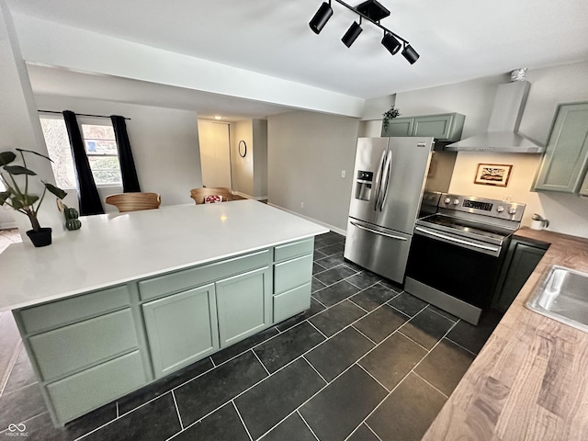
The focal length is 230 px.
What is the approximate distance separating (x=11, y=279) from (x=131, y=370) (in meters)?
0.81

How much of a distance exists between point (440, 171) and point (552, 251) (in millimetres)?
1270

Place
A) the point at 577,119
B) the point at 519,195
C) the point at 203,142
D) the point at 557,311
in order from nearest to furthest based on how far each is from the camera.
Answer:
the point at 557,311 → the point at 577,119 → the point at 519,195 → the point at 203,142

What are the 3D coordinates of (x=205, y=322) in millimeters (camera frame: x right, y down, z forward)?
(-631, 722, 1632)

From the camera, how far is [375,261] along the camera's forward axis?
3023 millimetres

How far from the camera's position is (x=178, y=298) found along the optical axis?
4.83 feet

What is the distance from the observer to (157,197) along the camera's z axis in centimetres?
294

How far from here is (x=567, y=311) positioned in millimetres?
1347

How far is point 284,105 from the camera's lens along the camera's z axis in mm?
3006

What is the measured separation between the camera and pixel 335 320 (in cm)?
225

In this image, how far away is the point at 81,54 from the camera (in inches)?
72.4

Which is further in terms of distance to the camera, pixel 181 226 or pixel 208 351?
pixel 181 226

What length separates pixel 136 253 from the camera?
1.48 metres

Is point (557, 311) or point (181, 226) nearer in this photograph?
point (557, 311)

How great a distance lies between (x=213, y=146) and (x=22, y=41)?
6.23 meters

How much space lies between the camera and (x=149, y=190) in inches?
209

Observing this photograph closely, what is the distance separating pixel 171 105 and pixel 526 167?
5748 millimetres

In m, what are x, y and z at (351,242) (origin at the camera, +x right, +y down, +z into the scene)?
(0.82, 0.31, 3.29)

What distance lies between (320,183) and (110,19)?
3.64 metres

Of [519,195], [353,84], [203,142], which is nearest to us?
[519,195]

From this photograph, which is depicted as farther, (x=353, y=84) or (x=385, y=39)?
(x=353, y=84)

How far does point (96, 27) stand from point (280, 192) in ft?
14.2

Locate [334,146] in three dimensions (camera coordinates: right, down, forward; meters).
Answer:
(0.77, -1.39, 4.31)
